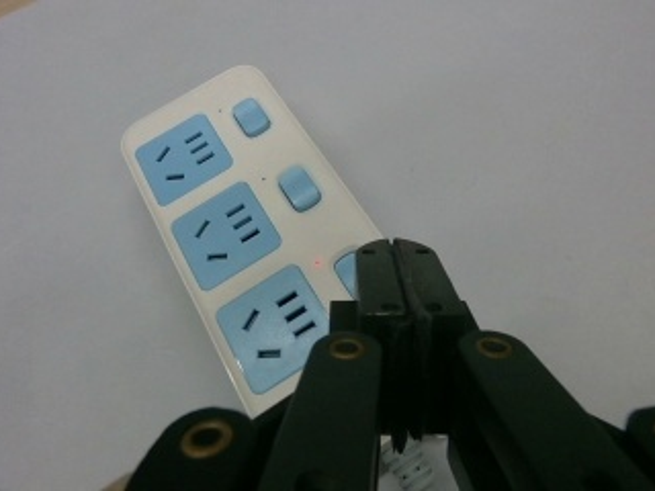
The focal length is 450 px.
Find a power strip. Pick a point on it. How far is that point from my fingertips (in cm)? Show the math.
Where the fingertips would meet: pixel (394, 275), depth ≈ 11.4 cm
Power strip: pixel (260, 219), depth ≈ 16.9 cm
Ahead = object depth - fingertip depth = 16.9 - 11.4 = 5.5 cm
Right of the fingertips ≈ -4.6 cm
Down from the fingertips ≈ -1.7 cm
Straight-line distance = √(ahead² + right² + down²) = √(5.5² + (-4.6)² + (-1.7)²) = 7.4 cm
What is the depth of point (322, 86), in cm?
22.9
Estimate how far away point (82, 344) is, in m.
0.191
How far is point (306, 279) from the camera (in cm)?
15.8
